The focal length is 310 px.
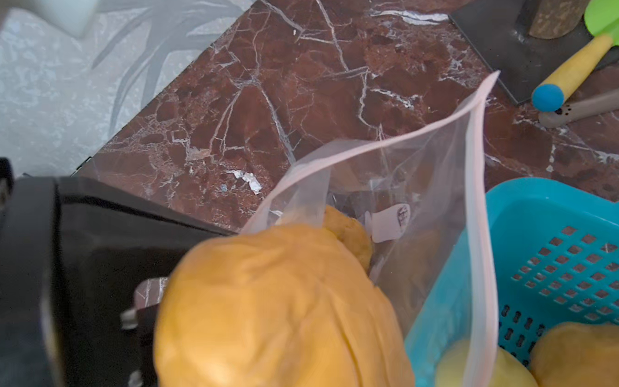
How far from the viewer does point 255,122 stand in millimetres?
405

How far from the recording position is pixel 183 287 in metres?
0.067

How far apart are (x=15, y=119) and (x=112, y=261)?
1.711 feet

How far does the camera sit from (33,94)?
0.433 metres

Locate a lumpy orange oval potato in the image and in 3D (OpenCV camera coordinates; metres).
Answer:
[284, 347], at (-0.005, 0.028, 0.058)

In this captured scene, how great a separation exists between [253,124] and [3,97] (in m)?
0.331

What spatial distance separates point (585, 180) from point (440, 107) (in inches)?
5.74

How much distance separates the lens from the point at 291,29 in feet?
1.501

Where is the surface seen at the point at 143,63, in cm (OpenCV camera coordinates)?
(-26.1, -18.6, 50.7)

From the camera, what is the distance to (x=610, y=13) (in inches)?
13.30

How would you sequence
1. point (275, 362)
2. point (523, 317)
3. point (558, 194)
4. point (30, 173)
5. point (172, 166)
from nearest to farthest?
point (275, 362), point (558, 194), point (523, 317), point (172, 166), point (30, 173)

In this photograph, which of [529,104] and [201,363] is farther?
[529,104]

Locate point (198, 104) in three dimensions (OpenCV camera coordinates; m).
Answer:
(-0.154, -0.111, 0.442)

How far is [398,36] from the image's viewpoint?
0.406 metres

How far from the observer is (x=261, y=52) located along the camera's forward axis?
0.453 meters

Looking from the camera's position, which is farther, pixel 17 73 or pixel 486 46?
pixel 17 73

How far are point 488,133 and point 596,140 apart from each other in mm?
89

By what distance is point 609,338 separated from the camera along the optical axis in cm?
19.1
